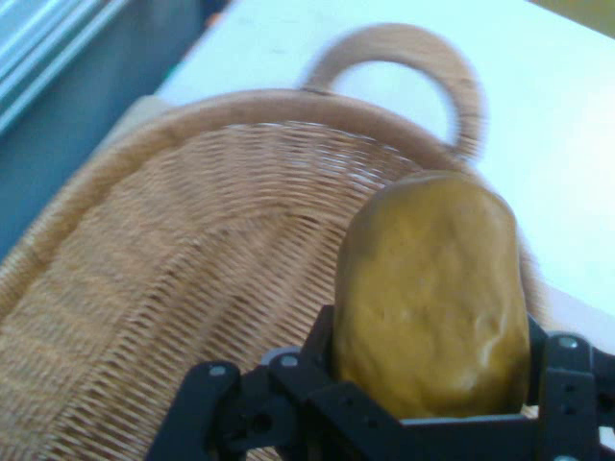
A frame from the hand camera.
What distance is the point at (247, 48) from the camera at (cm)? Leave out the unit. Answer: 43.0
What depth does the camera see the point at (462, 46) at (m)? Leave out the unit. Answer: 0.450
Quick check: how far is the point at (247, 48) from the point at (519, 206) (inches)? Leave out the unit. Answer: 8.8
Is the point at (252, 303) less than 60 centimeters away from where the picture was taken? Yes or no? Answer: Yes
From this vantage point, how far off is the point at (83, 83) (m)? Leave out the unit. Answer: 0.574
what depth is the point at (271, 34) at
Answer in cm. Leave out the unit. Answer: 43.7
